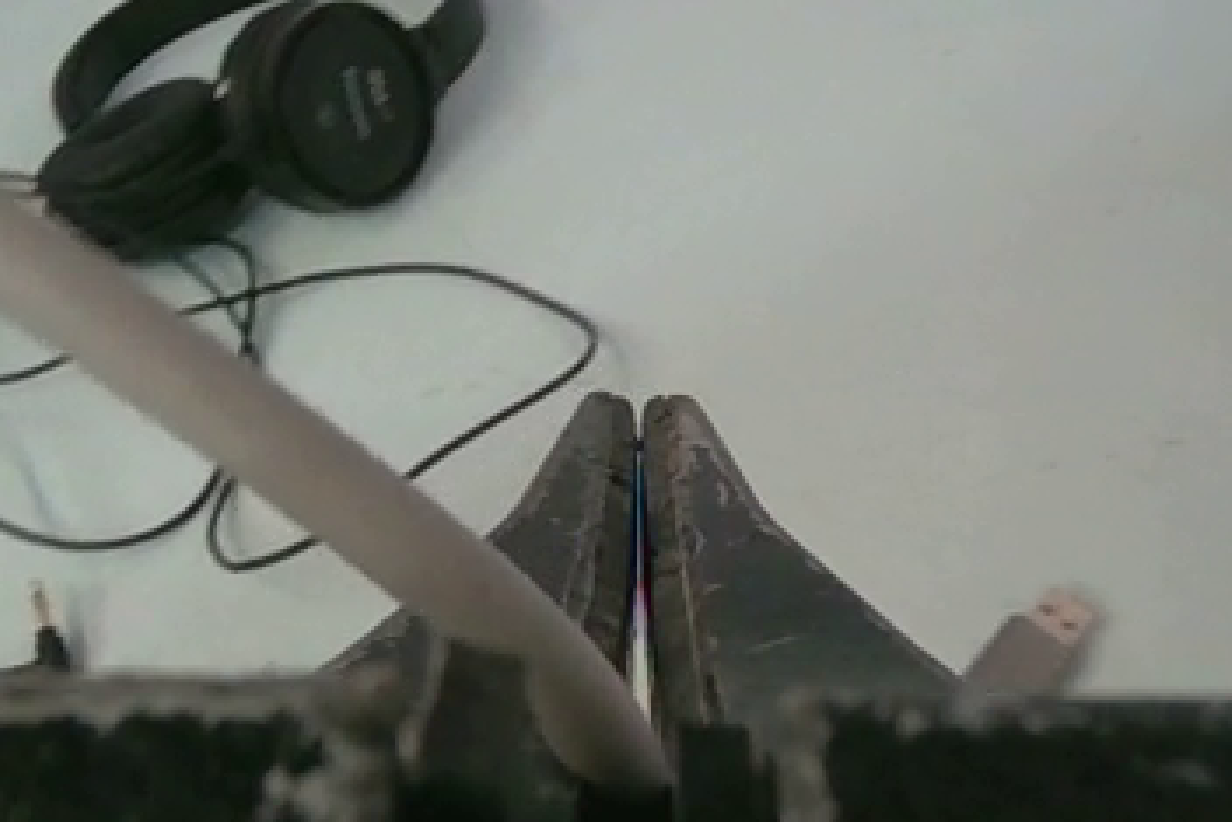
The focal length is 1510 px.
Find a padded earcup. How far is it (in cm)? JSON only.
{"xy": [141, 176], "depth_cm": 46.8}
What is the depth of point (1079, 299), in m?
0.422
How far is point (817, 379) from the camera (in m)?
0.415
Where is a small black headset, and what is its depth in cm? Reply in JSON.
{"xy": [306, 131], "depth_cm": 46.7}
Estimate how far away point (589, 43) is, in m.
0.553
